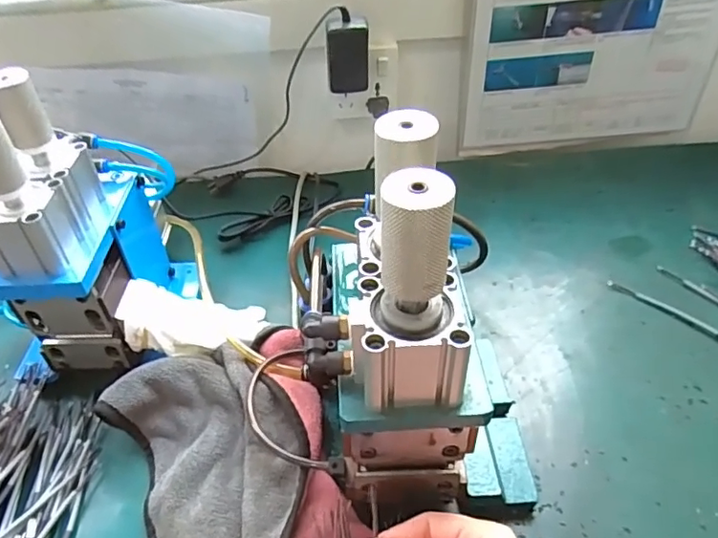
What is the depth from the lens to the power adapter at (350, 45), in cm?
62.7
